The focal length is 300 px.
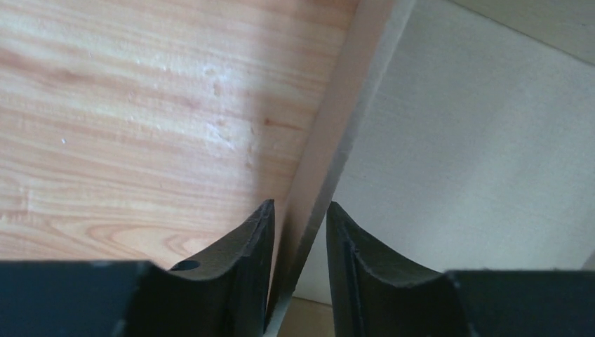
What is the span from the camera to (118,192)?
160 millimetres

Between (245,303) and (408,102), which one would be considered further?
(408,102)

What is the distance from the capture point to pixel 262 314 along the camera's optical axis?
0.357ft

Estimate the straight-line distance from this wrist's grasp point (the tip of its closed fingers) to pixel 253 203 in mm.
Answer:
31

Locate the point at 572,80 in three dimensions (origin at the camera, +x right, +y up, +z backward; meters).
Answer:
(0.134, 0.045, -0.149)

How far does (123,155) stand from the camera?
0.153 m

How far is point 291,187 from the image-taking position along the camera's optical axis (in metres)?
0.161

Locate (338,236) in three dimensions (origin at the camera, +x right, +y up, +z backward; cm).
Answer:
(1.2, -2.2, -10.3)

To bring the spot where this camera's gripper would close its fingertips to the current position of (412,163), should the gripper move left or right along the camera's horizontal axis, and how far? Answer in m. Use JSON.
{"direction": "right", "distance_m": 0.059}

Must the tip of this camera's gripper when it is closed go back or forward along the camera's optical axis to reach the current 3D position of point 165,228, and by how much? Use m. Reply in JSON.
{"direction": "forward", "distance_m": 0.020}

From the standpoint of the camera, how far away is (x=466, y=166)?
162 millimetres

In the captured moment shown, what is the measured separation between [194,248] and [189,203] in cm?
3.0

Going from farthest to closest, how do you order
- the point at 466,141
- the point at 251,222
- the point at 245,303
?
the point at 466,141
the point at 251,222
the point at 245,303

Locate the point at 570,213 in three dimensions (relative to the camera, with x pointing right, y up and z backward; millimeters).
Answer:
(159, -25, -178)

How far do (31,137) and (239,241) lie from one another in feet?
0.429

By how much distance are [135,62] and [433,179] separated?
15.9 cm

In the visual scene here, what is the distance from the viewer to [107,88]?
0.460 ft

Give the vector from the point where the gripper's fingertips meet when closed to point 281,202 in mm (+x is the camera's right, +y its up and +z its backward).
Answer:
(-11, 0, -18)

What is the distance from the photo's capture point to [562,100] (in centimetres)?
15.2

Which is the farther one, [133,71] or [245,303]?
[133,71]

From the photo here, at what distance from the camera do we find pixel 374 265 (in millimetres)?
76

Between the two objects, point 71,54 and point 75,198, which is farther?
point 75,198

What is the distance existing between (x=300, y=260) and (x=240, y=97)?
0.082 meters

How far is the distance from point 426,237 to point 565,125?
9.2 centimetres

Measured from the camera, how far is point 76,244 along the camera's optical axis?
17.1cm

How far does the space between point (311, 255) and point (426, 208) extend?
0.072 m

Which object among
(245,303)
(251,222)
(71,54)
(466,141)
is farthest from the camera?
(466,141)
